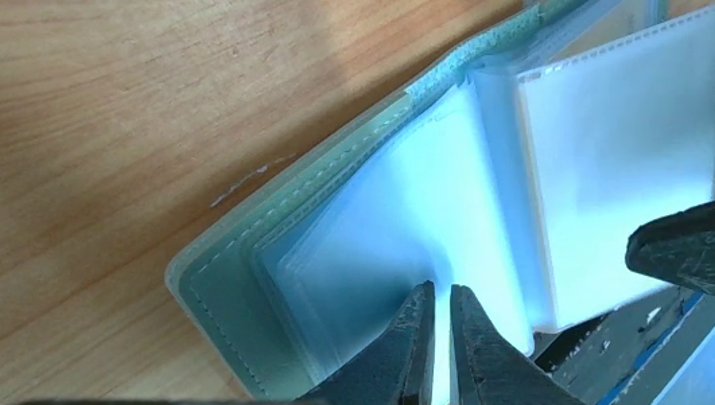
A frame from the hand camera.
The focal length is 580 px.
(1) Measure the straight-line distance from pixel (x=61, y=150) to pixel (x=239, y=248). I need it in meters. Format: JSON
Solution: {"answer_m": 0.035}
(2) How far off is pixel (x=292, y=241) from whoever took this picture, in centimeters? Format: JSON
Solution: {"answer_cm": 12.2}
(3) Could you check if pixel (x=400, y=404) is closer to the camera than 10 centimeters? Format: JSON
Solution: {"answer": true}
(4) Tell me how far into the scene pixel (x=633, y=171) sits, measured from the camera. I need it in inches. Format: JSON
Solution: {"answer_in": 5.6}
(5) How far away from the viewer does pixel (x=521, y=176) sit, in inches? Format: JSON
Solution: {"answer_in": 5.6}
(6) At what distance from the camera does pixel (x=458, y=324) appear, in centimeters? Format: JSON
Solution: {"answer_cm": 11.6}
